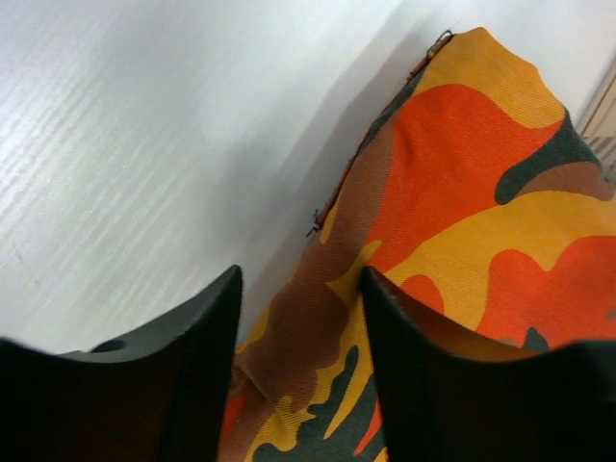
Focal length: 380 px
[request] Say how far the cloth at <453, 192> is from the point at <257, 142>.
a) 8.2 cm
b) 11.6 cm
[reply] a
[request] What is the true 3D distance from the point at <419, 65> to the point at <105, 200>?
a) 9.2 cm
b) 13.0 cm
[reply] b
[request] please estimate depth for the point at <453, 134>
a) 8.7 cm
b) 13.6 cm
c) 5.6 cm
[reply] b
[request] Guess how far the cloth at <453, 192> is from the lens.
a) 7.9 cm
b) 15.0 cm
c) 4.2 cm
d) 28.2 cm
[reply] b
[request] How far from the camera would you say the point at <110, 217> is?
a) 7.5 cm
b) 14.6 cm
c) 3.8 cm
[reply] b
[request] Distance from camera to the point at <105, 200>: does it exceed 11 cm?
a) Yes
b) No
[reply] a
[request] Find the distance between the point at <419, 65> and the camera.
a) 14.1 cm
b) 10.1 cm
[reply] a
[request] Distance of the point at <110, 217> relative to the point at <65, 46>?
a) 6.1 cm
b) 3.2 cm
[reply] a
